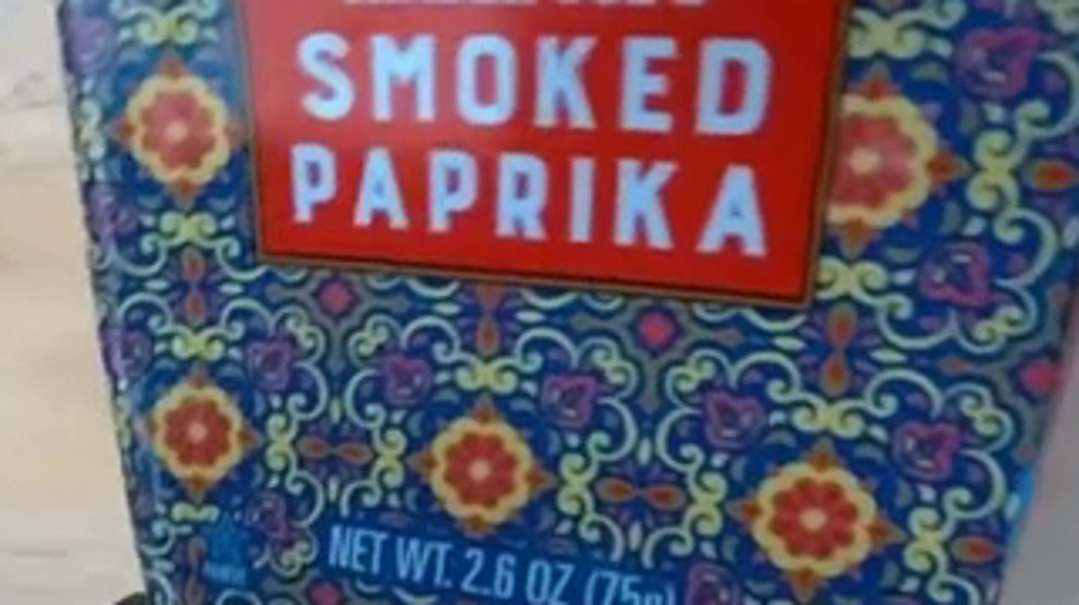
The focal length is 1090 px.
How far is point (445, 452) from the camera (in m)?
0.08
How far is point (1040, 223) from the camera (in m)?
0.06
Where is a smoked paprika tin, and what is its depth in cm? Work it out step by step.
Position in the image: (586, 344)
Edges: (102, 344), (1067, 344)
Apparent size = 1067 − 102 = 965 px
Physical size ≈ 6.7 cm
Depth = focal length × physical size / apparent size = 1090 × 6.7 / 965 = 7.6 cm
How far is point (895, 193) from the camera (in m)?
0.06
